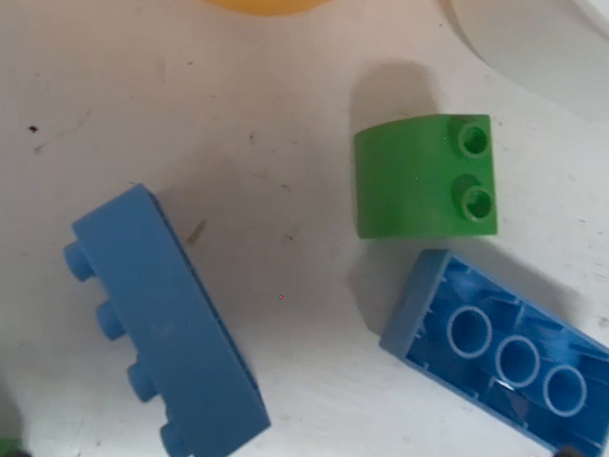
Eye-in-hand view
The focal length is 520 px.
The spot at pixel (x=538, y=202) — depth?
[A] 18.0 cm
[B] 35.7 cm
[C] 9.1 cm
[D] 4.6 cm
A
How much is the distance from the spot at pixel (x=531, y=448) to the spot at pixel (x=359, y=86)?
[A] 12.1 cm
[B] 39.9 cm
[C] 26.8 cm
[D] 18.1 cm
A
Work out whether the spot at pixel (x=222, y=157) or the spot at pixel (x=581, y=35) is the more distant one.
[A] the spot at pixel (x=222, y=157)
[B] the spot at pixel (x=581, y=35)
A
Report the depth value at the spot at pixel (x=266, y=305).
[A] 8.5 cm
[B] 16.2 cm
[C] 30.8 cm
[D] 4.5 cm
B
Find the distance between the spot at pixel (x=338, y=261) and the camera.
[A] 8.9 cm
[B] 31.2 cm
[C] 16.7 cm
C
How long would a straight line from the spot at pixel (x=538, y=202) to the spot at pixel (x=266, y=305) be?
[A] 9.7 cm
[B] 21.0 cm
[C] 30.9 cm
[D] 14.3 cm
A
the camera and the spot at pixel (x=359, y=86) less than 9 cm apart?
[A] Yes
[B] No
B
